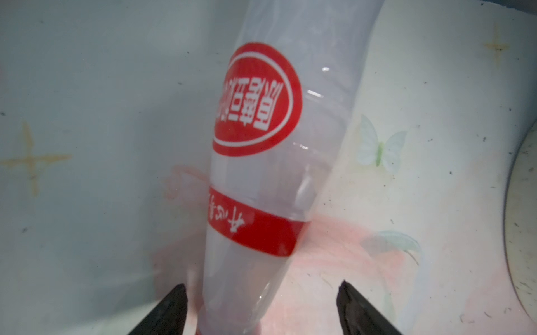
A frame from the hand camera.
- Does the faint butterfly fall short of being as close to the camera as the bottle at (291, 81)?
- Yes
- With a dark bar growing down from the image's top, would the bottle at (291, 81) stay uncovered longer than the faint butterfly?
- No
- Would you agree or disagree with calling it a mistake to say the faint butterfly is left of the gripper from the camera's view?
- Agree
- If you scanned the image starting at its right edge, which would you reach last, the bottle at (291, 81) or the faint butterfly?
- The bottle
- Would the bottle at (291, 81) need a longer hook than the faint butterfly to pull it in to the camera?
- No
